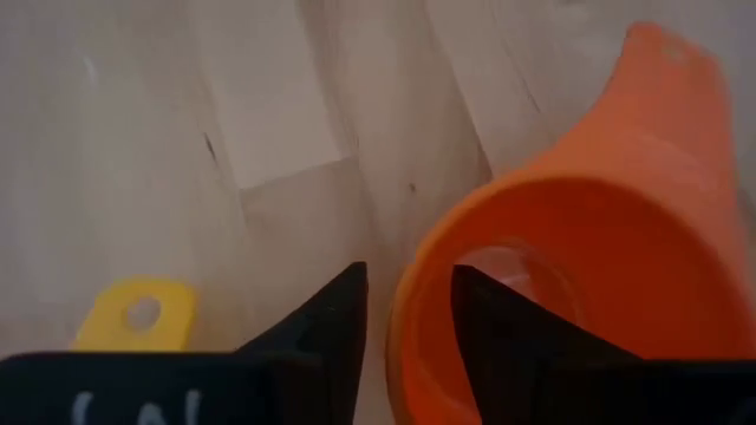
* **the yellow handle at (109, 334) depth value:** 10.3 cm.
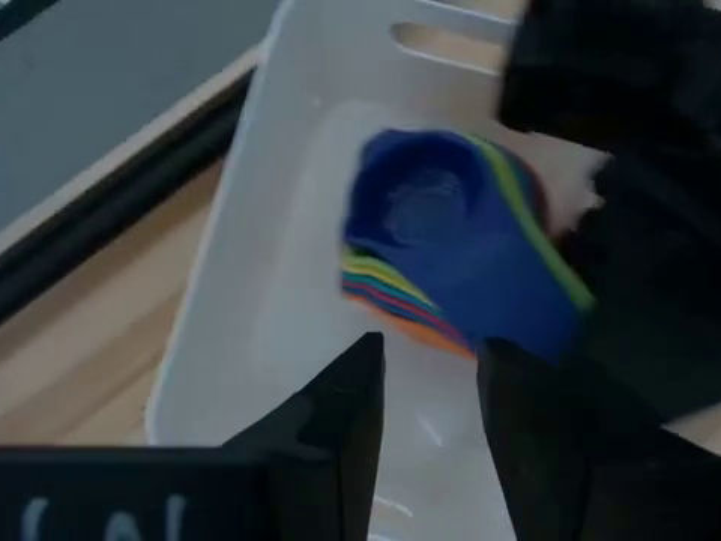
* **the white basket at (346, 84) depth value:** 25.6 cm.
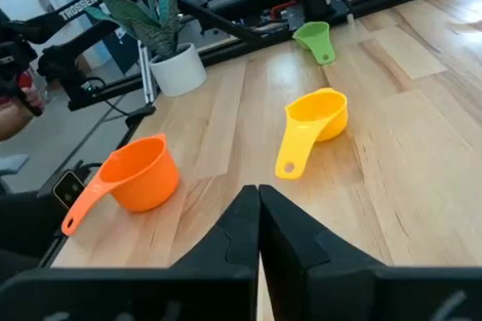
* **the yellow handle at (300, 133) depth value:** 33.6 cm.
